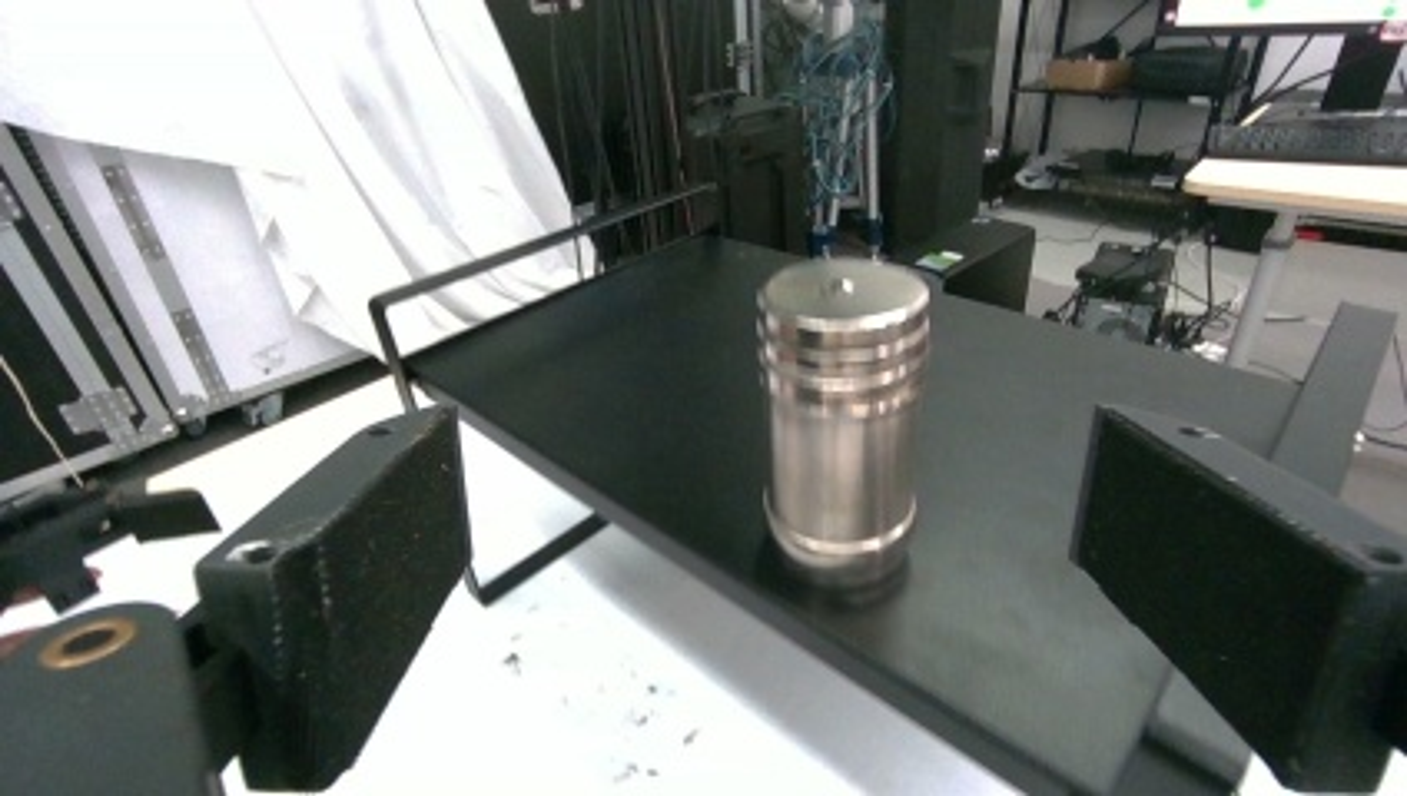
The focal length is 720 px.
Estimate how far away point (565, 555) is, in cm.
42.9
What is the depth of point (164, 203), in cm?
154.3
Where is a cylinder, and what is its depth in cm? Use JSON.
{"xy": [841, 426], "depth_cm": 16.7}
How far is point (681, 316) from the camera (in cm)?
35.3
